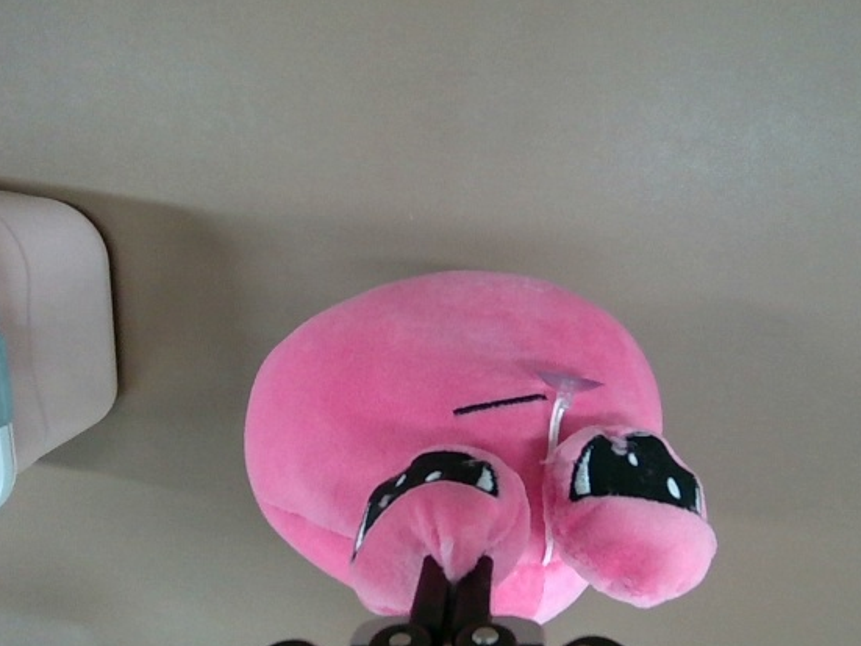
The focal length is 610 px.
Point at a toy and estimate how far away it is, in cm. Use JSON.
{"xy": [453, 416], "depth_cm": 20.8}
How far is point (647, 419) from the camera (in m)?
0.22
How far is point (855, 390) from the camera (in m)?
0.44
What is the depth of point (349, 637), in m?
0.58
